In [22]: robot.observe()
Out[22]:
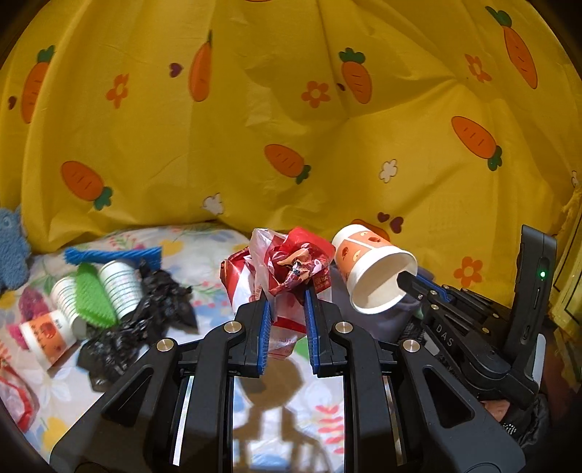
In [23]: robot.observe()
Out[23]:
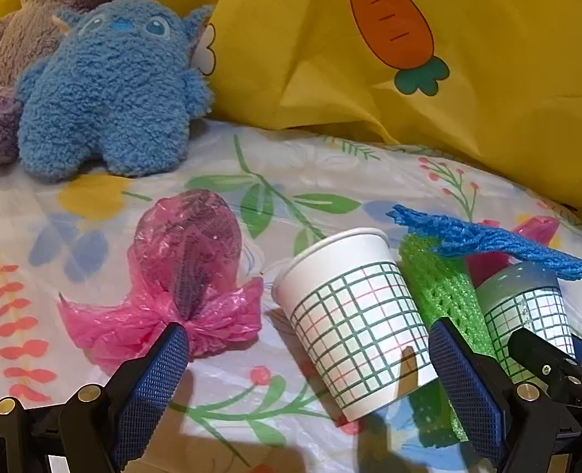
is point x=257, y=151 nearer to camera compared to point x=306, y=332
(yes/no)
No.
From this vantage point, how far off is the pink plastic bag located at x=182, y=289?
Approx. 5.4 inches.
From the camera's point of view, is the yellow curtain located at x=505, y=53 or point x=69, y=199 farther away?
The yellow curtain located at x=505, y=53.
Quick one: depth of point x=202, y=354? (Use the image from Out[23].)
Approx. 6.5 inches.
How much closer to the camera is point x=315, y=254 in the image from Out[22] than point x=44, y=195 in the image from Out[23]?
3.5 inches.
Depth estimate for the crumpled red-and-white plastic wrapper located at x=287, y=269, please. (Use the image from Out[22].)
Approx. 4.7 inches.
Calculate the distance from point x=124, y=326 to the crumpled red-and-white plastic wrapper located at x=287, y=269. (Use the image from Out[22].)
Approx. 9.6 inches.
